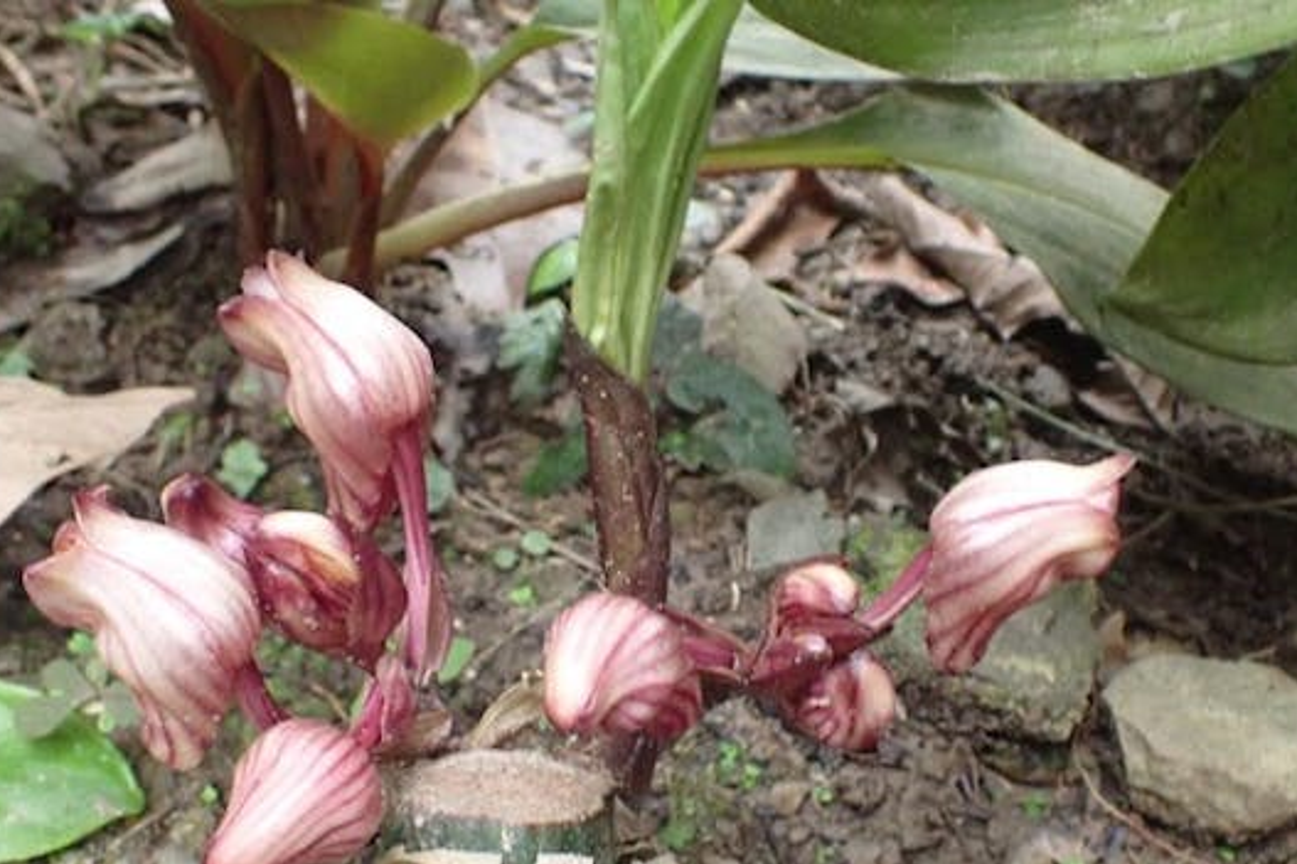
Taking depth into account, the orchid bloom cluster at x=276, y=579 and the broad green leaf at x=1066, y=240 are 0.18 m apart.
In this image, the depth of the dry brown leaf at x=958, y=252 is roughly 0.57 m.
Relative to the camera, the twig at x=1170, y=845 sits at a depth of 0.47 m.
distance from point x=259, y=852 to the twig at x=1170, y=845 is roughly 0.19 m
Seen from the camera, the broad green leaf at x=1066, y=240 lies at a depth of 0.48 m.
Between the gray stone at x=1231, y=744 and the orchid bloom cluster at x=276, y=579, the more distant from the lens is the gray stone.
Seen from the camera, the orchid flower bud at x=153, y=619 lies at a depth of 0.36 m.
